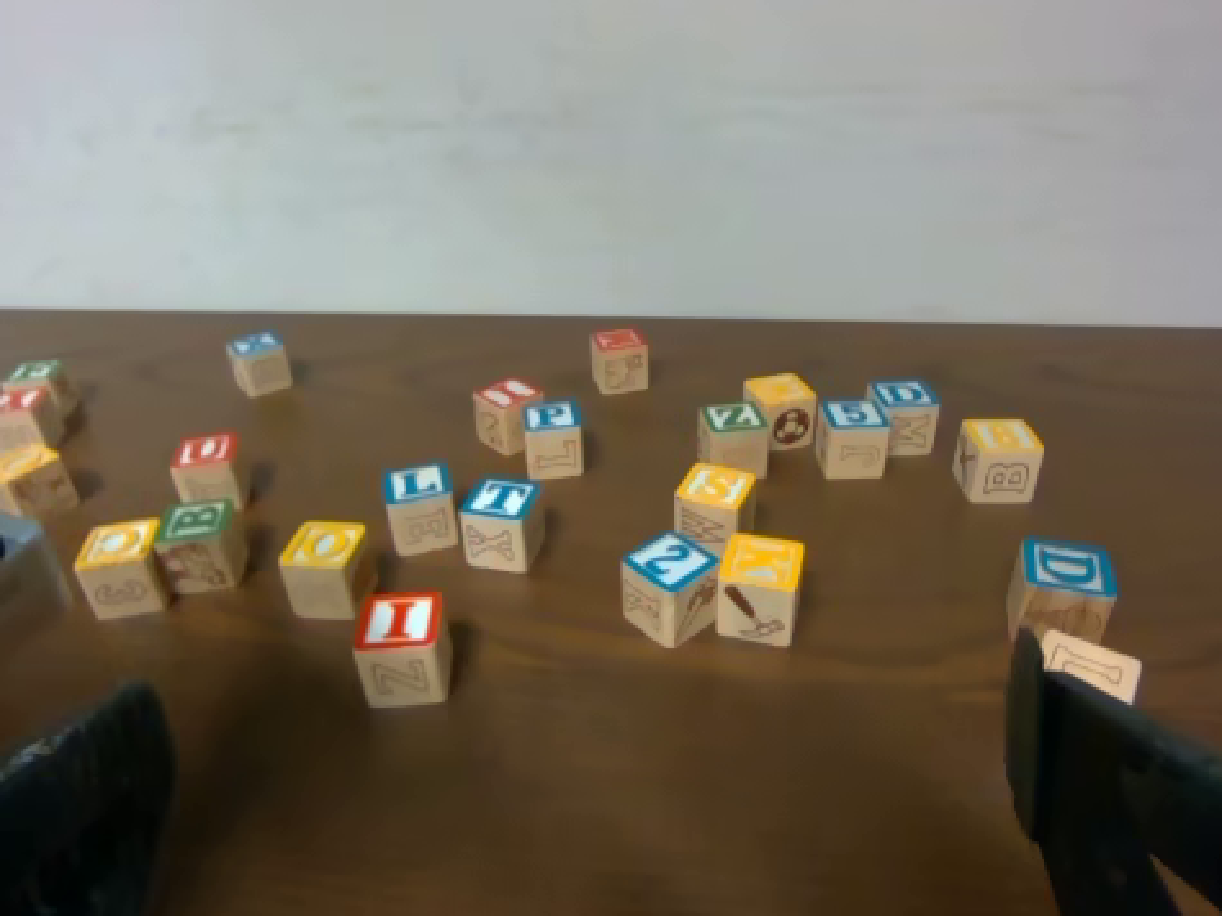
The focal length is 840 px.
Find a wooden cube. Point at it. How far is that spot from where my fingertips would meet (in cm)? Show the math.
Where the fingertips would meet: at (582, 761), depth ~ 9.5 cm
Wooden cube: at (400, 649), depth ~ 29.9 cm
Forward = object depth - fingertip depth = 29.9 - 9.5 = 20.4 cm
Right of the fingertips ~ -6.6 cm
Down from the fingertips ~ 3.5 cm
Total distance = sqrt(forward**2 + right**2 + down**2) = sqrt(20.4**2 + (-6.6)**2 + 3.5**2) = 21.7 cm
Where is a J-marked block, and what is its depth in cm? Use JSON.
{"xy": [1063, 587], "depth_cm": 31.6}
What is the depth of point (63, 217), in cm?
65.6
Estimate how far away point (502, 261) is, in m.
0.614
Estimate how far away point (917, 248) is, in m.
0.560
